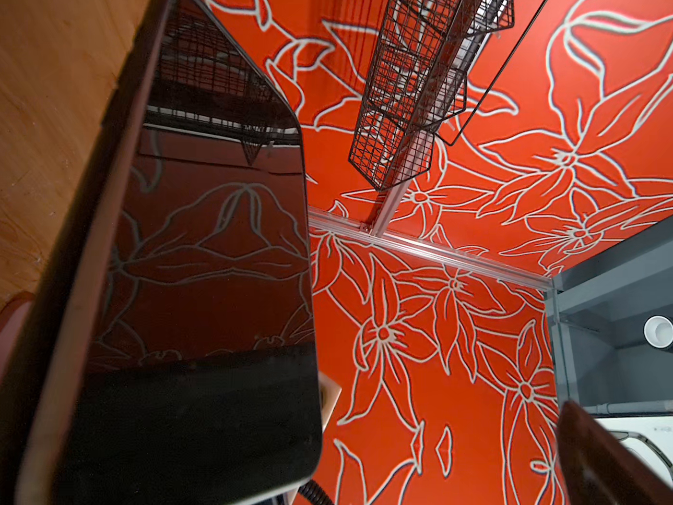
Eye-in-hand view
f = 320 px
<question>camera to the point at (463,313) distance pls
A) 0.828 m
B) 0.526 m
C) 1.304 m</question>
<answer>A</answer>
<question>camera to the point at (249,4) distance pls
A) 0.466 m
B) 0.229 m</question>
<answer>A</answer>
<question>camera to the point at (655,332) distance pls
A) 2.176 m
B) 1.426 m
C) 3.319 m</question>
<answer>B</answer>
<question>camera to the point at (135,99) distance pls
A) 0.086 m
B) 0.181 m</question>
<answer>A</answer>
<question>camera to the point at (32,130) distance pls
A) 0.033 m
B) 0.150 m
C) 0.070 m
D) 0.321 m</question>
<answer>D</answer>
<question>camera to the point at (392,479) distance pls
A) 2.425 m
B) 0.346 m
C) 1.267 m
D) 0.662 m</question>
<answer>D</answer>
